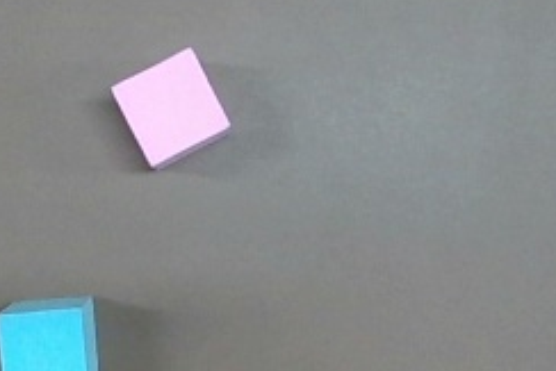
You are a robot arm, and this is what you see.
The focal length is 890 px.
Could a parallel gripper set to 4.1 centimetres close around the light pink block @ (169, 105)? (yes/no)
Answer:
no
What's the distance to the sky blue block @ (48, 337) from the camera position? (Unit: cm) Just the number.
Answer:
58.7
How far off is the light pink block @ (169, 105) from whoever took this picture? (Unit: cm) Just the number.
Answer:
59.1
